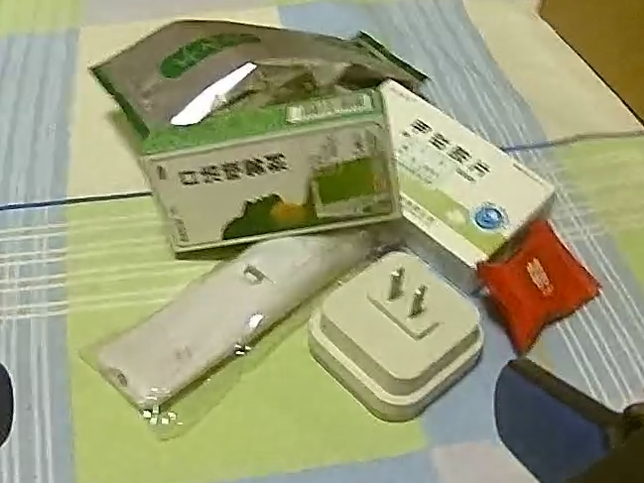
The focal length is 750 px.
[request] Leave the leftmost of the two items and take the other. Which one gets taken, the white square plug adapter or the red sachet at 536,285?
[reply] The red sachet.
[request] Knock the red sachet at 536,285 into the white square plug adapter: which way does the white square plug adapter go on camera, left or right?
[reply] Left.
